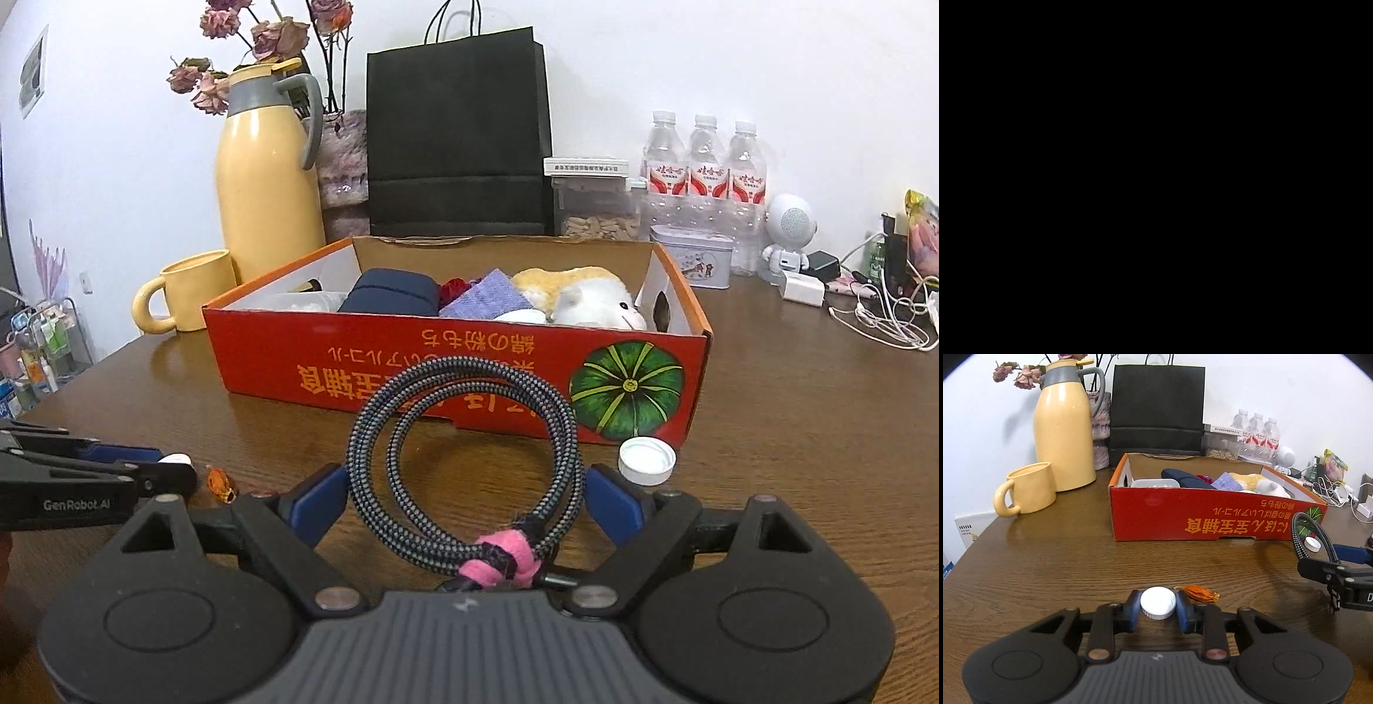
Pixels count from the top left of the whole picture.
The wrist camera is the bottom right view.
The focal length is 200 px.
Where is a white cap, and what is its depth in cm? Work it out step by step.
Location: (1158, 606)
Edge pixels: (1140, 603), (1176, 603)
Apparent size = 1176 - 1140 = 36 px
Physical size ~ 2.4 cm
Distance = focal length * physical size / apparent size = 200 * 2.4 / 36 = 13.3 cm
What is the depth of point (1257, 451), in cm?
56.7
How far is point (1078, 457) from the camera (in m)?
0.371
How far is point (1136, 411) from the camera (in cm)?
44.5
